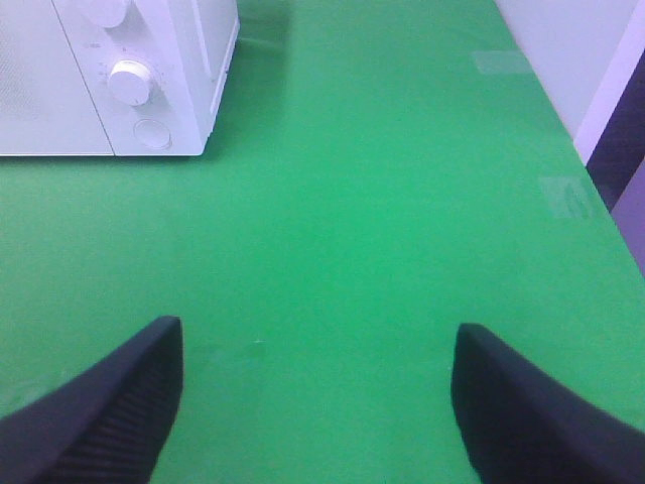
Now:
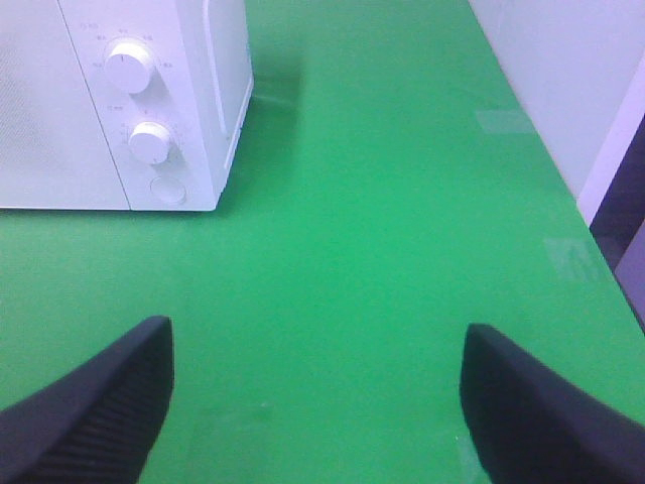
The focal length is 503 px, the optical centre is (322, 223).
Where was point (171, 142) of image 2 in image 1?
[153, 82]
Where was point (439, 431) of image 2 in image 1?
[431, 363]
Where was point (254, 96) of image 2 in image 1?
[240, 39]
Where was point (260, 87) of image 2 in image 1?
[246, 29]
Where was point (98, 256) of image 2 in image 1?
[85, 203]
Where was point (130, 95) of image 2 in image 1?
[106, 30]
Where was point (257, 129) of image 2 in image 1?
[245, 74]
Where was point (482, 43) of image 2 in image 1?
out of view
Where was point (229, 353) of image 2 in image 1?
[220, 294]
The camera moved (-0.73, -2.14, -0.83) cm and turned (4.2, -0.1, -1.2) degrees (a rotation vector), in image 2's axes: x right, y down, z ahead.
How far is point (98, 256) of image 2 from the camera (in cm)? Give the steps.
Match in image 1: (85, 203)
Lens distortion: small
With the camera's turn undone = (85, 203) rotated by (-4.2, 0.1, 1.2) degrees = (86, 235)
Parallax in y = 235 - 256 = -21 px
Pixels from centre = 235 - 223 = 12 px
Depth = (focal length * move down - pixels from centre * move ahead) / parallax = (503 * (-2.14) - 12 * (-0.83)) / (-21) = (-1076.42 - (-9.96)) / (-21) = -1066.46 / (-21) = 50.8 cm
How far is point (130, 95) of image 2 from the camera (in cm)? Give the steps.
Match in image 1: (106, 30)
Lens distortion: small
With the camera's turn undone = (106, 30) rotated by (-4.2, 0.1, 1.2) degrees = (116, 67)
Parallax in y = 67 - 95 = -28 px
Pixels from centre = 67 - 223 = -156 px
Depth = (focal length * move down - pixels from centre * move ahead) / parallax = (503 * (-2.14) - (-156) * (-0.83)) / (-28) = (-1076.42 - 129.48) / (-28) = -1205.9 / (-28) = 43.1 cm
